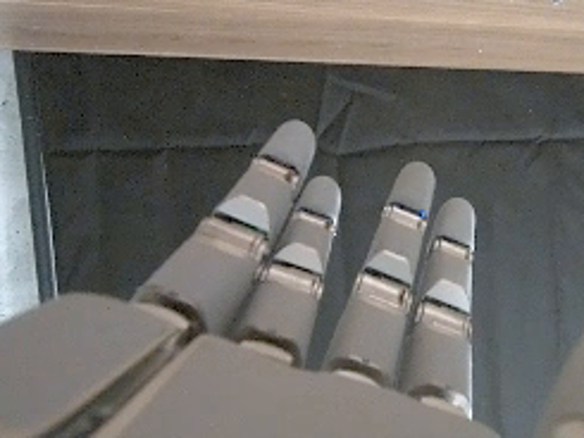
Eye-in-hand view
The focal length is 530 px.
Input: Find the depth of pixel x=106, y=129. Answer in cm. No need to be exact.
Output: 76 centimetres
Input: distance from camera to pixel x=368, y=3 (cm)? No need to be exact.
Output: 47 centimetres
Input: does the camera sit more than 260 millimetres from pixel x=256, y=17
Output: yes
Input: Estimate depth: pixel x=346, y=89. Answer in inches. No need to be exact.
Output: 28 inches
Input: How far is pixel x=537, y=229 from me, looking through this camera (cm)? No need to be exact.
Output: 65 centimetres
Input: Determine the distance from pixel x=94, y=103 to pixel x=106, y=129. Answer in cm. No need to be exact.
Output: 3 centimetres
